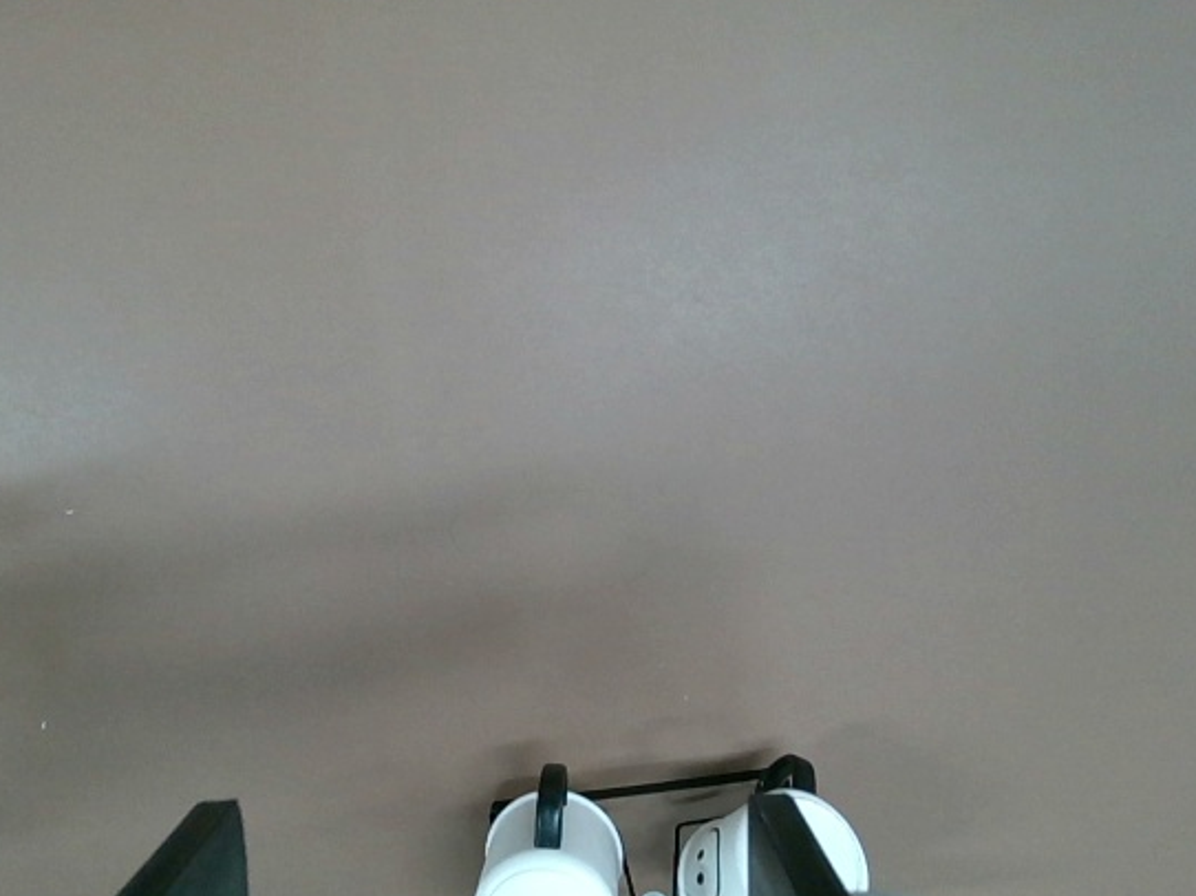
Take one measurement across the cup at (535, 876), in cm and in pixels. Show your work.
Real size ~ 8.2 cm
Edges: (482, 872), (618, 884)
Apparent size = sqrt((618 - 482)**2 + (884 - 872)**2) = 137 px
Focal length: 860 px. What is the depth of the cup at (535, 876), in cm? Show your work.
Depth = focal length * real size / apparent size = 860 * 8.2 / 137 = 51.5 cm
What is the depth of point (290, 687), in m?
0.644
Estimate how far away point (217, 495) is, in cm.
62.2
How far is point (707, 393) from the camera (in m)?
0.593
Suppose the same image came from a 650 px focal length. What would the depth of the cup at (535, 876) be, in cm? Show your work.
Depth = focal length * real size / apparent size = 650 * 8.2 / 137 = 38.9 cm
